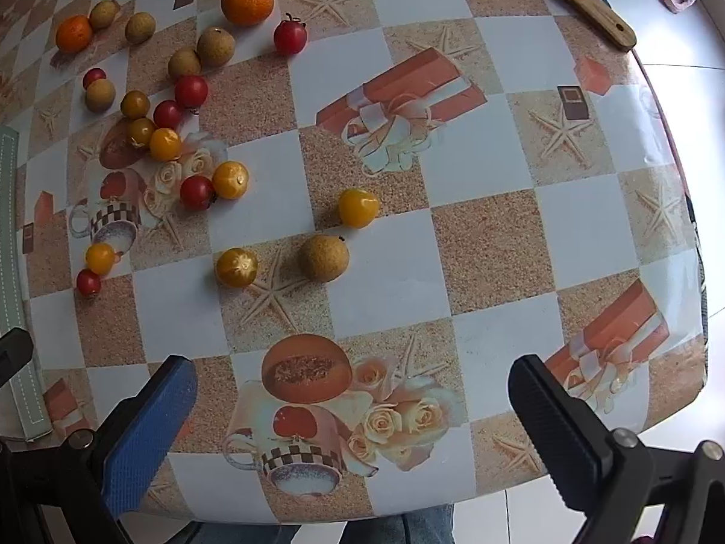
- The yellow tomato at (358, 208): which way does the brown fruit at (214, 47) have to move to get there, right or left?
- Right.
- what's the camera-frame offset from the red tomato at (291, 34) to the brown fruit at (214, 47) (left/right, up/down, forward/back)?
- Left: 51 mm / down: 4 mm / forward: 0 mm.
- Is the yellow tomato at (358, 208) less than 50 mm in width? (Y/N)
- Y.
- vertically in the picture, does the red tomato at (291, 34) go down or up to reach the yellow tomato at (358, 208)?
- Down.
